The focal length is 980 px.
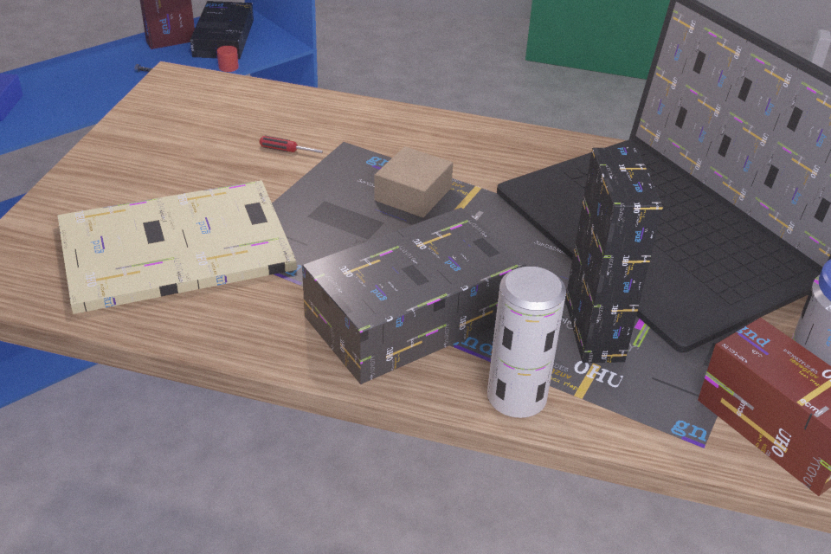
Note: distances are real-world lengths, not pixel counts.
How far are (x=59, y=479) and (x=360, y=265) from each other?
1.186 meters

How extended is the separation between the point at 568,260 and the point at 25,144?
109.5 cm

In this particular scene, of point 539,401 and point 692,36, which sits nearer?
point 539,401

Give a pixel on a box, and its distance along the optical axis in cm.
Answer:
[407,293], 88.0 cm

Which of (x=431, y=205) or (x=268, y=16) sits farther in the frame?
(x=268, y=16)

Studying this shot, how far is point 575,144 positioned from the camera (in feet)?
3.949

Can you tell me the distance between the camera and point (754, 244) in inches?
40.98

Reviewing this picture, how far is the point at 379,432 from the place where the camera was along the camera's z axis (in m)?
1.960

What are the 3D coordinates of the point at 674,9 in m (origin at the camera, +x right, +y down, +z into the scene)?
(0.287, -0.296, 1.090)

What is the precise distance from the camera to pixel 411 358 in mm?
901

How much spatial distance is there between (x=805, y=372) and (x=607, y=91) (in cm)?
235.1

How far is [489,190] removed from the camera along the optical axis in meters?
1.122

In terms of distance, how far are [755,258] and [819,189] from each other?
0.093m

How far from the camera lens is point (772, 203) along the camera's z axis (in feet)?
3.402

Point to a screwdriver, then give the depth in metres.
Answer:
(283, 144), 1.159 metres

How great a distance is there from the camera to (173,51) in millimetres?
1975

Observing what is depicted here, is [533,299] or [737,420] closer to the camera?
[533,299]

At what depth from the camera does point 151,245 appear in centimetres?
100.4

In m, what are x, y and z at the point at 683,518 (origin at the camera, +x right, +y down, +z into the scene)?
(0.498, 0.448, 1.827)
